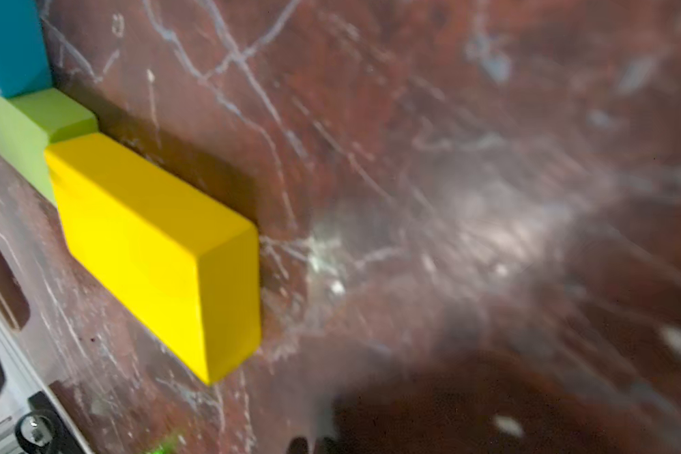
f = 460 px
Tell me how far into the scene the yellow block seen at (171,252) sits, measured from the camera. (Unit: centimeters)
8.2 centimeters
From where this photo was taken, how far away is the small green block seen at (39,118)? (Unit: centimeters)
11.6 centimeters
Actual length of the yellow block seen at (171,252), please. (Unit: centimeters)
6.4 centimeters
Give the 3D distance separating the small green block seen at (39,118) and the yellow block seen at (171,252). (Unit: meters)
0.061 meters
